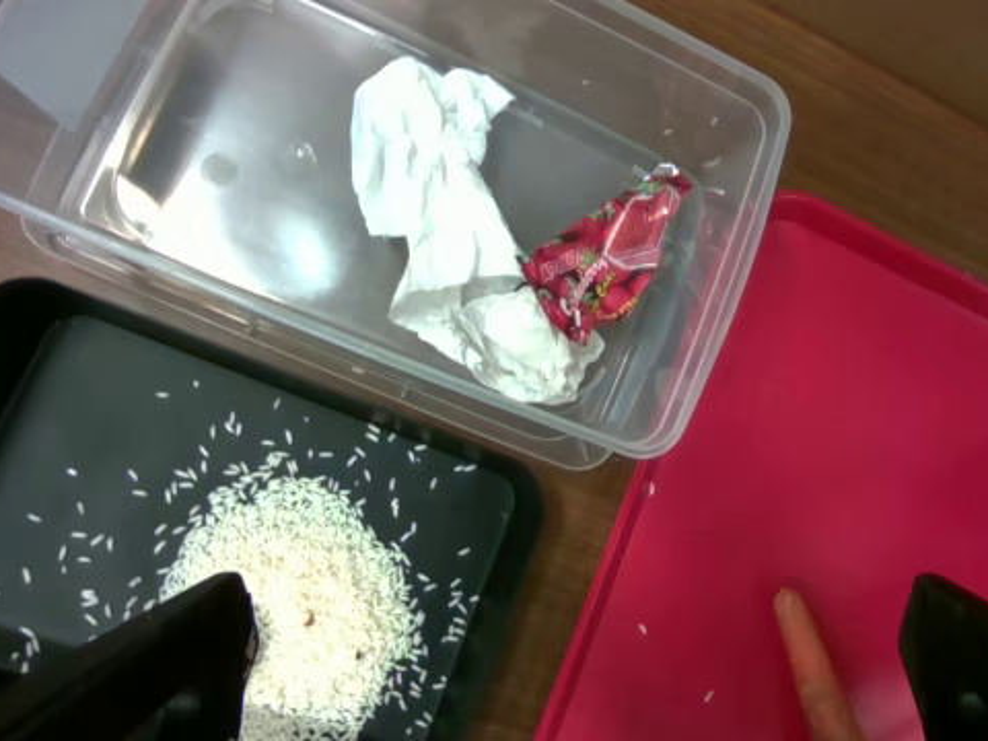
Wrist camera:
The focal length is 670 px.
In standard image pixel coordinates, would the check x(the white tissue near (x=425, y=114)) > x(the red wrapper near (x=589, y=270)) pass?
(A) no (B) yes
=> (A)
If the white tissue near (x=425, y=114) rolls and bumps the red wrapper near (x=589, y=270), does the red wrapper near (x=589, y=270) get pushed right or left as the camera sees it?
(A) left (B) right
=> (B)
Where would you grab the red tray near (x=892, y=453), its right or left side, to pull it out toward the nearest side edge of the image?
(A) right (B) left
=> (A)
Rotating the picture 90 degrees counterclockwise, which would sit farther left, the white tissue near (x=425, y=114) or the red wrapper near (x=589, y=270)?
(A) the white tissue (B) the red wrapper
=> (A)
